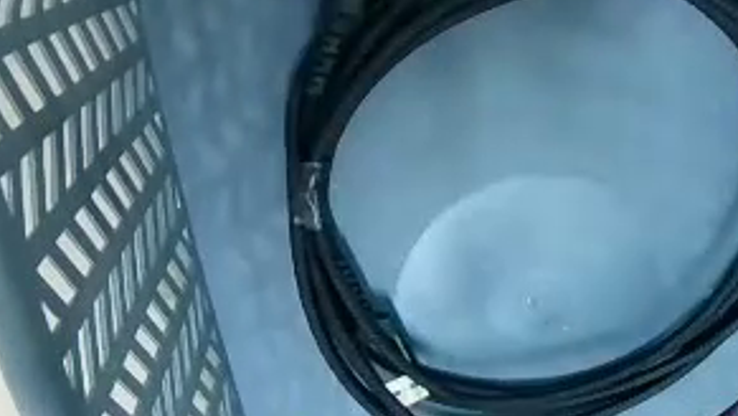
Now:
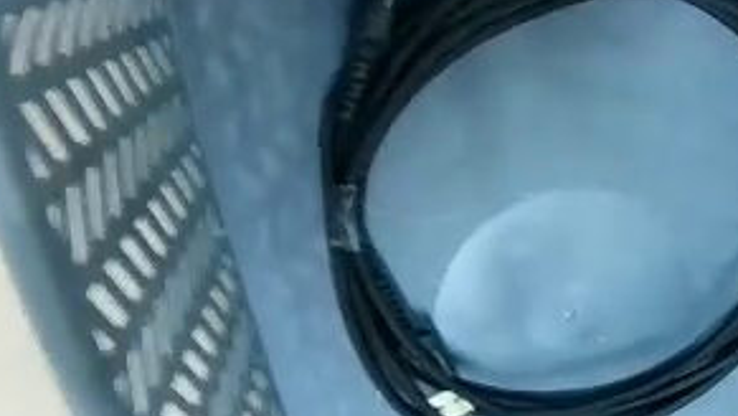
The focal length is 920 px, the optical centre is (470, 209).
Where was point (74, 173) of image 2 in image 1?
[30, 142]
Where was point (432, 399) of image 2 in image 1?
[388, 383]
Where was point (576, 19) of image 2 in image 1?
[555, 2]
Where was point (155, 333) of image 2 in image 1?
[107, 309]
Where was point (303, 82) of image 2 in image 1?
[271, 54]
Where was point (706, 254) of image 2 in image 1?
[675, 248]
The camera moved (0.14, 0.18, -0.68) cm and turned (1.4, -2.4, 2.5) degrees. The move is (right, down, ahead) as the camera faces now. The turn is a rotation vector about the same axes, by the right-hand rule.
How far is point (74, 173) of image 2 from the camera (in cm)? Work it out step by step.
In image 1: (30, 142)
Lens distortion: too large to triangulate
Depth ≈ 16.6 cm
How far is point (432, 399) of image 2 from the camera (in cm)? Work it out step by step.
In image 1: (388, 383)
Lens distortion: small
Corrected for the turn = (388, 383) rotated by (-1.4, 2.4, -2.5) degrees = (435, 408)
Disparity in y = 408 − 399 = 9 px, too small to triangulate
Depth ≈ 29.8 cm
